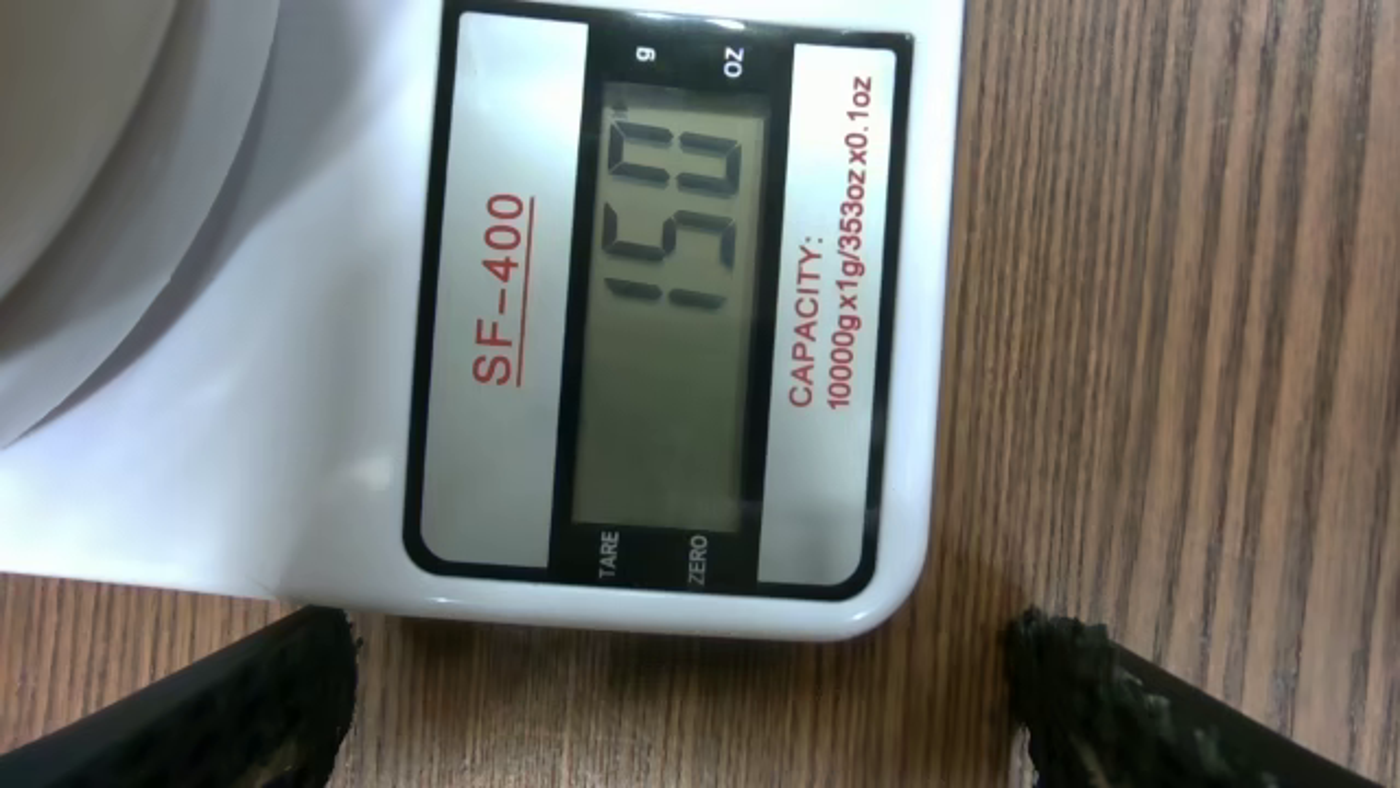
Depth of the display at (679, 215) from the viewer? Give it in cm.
approximately 8.4 cm

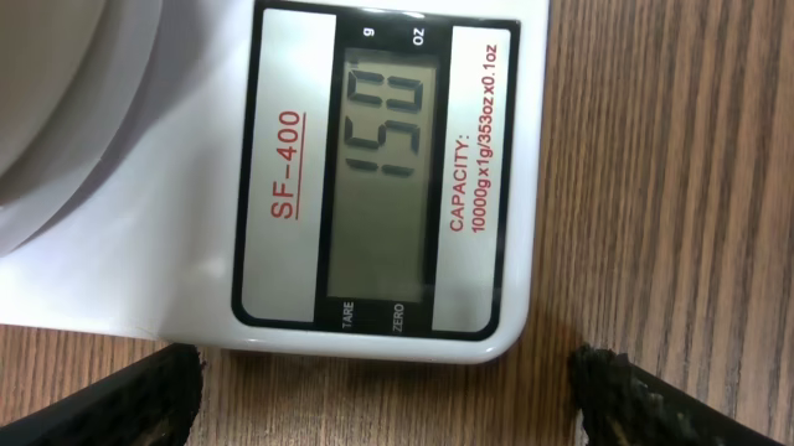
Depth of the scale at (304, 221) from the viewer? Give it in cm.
approximately 8.4 cm

